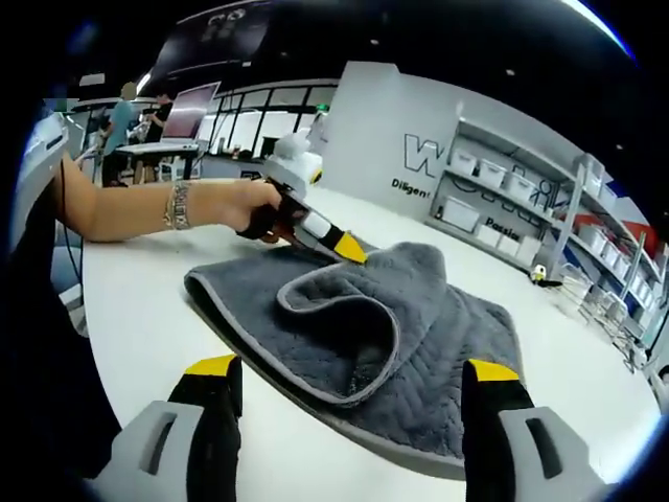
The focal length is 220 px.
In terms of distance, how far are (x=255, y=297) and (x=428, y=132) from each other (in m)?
2.947

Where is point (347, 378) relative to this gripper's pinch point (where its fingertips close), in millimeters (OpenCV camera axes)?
(-10, 28, 13)

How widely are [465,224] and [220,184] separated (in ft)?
7.953

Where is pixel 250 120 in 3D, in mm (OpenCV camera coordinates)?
(-2111, -3063, 3808)

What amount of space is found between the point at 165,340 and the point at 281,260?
0.173 meters

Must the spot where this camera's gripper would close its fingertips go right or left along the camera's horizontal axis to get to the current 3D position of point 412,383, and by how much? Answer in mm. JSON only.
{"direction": "right", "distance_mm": 43}

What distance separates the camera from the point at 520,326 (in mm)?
313

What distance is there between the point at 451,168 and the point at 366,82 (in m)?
1.801

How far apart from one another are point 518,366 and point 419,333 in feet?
0.542

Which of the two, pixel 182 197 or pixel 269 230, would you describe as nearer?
pixel 182 197

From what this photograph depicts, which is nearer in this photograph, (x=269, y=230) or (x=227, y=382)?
(x=227, y=382)

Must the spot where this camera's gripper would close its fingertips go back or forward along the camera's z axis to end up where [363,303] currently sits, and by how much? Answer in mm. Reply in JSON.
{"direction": "forward", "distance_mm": 30}

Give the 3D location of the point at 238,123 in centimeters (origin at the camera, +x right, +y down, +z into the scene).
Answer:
(-247.4, -313.3, 392.4)

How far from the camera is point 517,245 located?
1830 millimetres

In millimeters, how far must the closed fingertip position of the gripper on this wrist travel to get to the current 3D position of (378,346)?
20

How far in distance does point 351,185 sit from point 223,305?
9.468 feet

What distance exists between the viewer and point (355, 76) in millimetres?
2322

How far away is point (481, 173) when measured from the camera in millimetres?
1840

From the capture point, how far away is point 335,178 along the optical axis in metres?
2.858

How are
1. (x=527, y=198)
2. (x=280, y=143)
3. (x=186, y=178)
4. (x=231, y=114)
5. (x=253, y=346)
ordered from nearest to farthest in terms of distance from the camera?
(x=253, y=346)
(x=280, y=143)
(x=186, y=178)
(x=527, y=198)
(x=231, y=114)

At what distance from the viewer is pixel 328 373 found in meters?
0.145

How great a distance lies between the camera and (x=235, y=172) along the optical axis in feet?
6.820

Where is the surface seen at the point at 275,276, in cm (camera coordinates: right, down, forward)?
(-7.9, 1.8, 23.6)

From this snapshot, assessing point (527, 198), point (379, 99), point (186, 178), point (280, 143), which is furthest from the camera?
point (379, 99)

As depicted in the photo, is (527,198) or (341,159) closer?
(527,198)

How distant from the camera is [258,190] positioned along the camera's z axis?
24.1 cm

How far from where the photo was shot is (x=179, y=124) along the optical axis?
0.548 m
